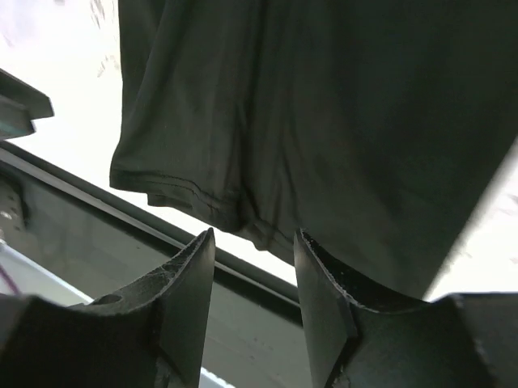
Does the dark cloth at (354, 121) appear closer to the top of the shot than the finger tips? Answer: Yes.
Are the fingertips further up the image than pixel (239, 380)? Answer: Yes.
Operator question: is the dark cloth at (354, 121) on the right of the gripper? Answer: Yes.
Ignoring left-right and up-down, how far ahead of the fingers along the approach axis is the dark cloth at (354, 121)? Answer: 0.053 m.
